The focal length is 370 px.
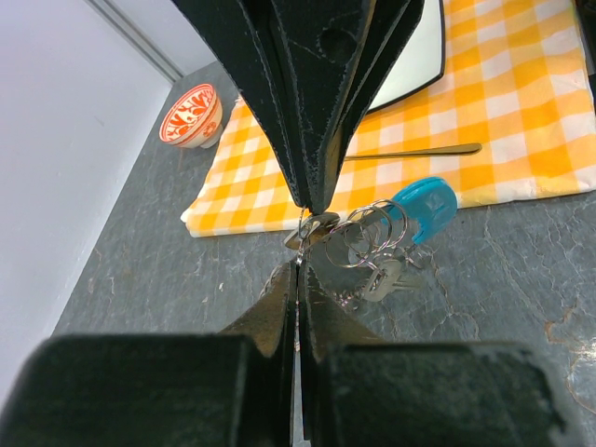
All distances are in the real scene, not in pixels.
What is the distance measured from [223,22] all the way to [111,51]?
0.826m

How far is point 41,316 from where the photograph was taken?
0.585 metres

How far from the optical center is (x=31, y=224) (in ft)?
1.935

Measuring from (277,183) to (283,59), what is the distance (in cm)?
35.8

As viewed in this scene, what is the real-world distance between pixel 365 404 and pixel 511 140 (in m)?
0.331

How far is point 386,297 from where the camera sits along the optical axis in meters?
0.301

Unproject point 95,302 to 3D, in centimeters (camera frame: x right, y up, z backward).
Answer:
(-31.3, -11.7, -54.5)

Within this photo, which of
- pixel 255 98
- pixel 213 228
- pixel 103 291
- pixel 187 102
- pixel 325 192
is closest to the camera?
pixel 255 98

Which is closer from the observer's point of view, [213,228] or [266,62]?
[266,62]

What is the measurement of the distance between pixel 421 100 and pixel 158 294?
15.37 inches

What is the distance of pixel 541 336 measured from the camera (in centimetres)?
23.2

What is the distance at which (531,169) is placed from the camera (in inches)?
10.91

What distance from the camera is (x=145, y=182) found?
2.131ft

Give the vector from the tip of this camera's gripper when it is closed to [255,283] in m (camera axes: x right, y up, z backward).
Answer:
(-0.049, -0.044, -0.239)

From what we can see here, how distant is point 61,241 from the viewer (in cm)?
62.4

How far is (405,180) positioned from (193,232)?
0.901 feet

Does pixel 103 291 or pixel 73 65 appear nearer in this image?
pixel 103 291

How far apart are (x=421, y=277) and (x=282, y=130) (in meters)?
0.225

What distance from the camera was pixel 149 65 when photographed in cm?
81.2

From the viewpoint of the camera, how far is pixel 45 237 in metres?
0.604

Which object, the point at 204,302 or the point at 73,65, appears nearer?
the point at 204,302

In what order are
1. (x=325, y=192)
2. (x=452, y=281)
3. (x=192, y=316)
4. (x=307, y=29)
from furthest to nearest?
1. (x=192, y=316)
2. (x=452, y=281)
3. (x=325, y=192)
4. (x=307, y=29)

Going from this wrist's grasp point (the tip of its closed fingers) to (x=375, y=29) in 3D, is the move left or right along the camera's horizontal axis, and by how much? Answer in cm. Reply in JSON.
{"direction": "right", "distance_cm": 2.1}

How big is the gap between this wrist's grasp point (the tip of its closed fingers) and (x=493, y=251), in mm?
191

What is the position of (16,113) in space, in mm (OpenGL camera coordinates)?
(-470, 183, -592)

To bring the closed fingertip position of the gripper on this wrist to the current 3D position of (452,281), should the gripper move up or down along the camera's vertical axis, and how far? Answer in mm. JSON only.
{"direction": "down", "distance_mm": 25}

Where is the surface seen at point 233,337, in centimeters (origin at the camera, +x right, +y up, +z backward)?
(-0.7, -1.1, -3.5)
